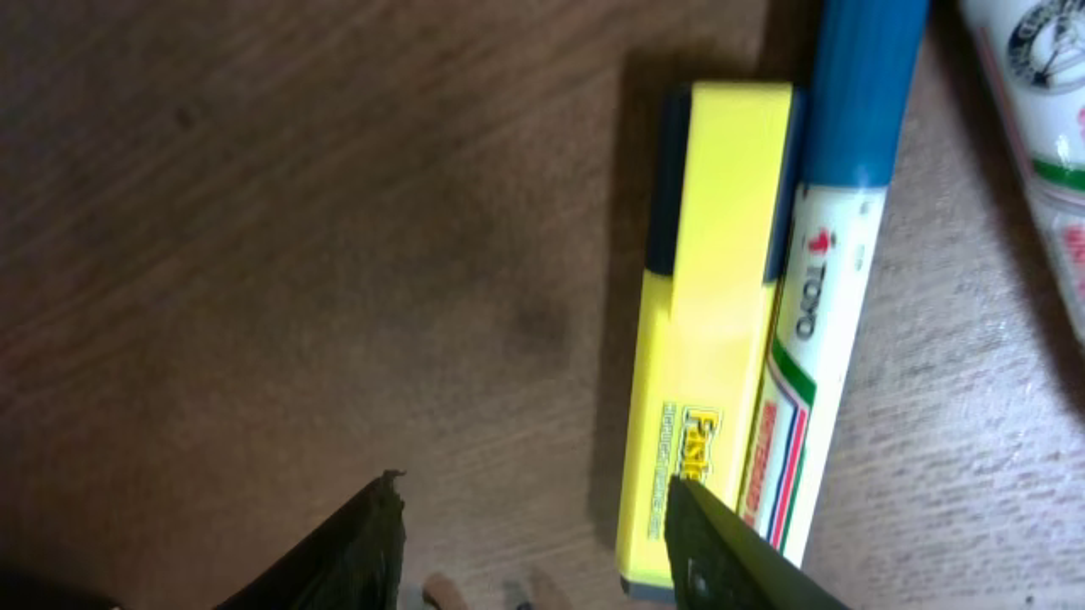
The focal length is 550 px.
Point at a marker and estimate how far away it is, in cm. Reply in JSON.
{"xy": [872, 27], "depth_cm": 8.4}
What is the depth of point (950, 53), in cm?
9.3
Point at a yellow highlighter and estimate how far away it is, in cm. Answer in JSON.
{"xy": [724, 183], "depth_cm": 9.2}
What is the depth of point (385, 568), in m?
0.084
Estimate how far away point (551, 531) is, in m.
0.145
